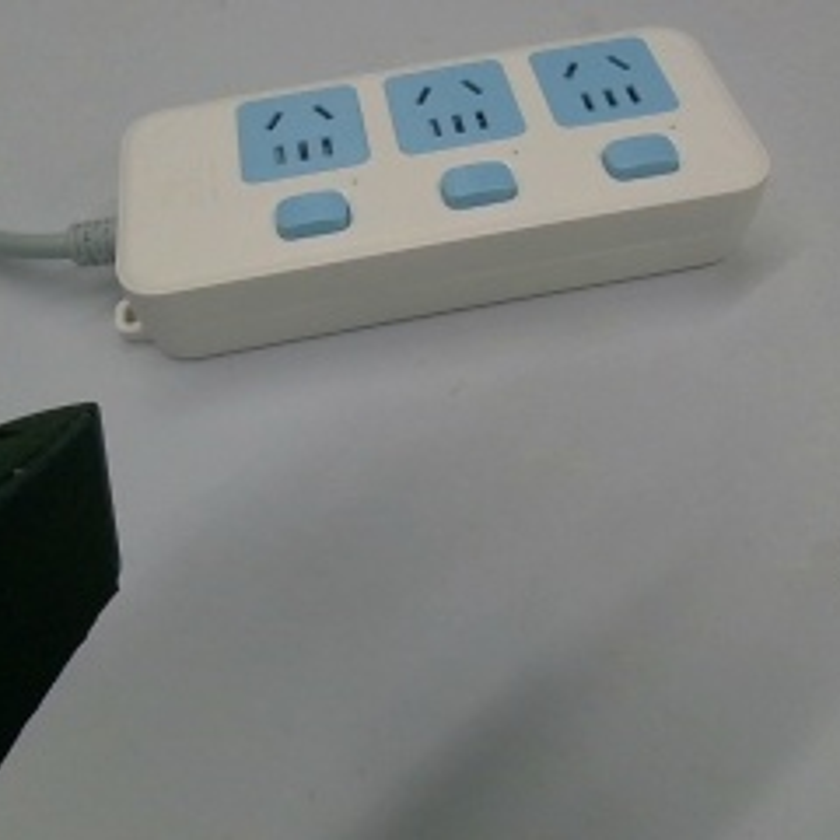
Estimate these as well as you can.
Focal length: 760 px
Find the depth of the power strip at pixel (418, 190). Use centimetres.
approximately 19.3 centimetres

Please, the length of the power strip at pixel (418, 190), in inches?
approximately 6.5 inches

